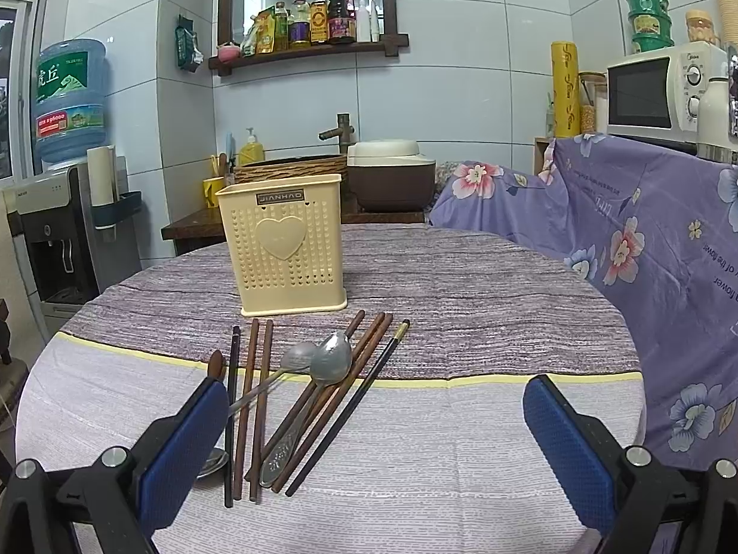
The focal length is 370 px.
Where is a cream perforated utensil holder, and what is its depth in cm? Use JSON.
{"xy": [283, 226], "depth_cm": 39.8}
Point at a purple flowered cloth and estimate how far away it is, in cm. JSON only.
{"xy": [614, 207], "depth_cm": 77.3}
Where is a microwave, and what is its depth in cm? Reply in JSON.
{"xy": [658, 89], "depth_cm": 62.7}
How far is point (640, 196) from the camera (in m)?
0.653
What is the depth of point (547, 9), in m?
1.093
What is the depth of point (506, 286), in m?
0.474
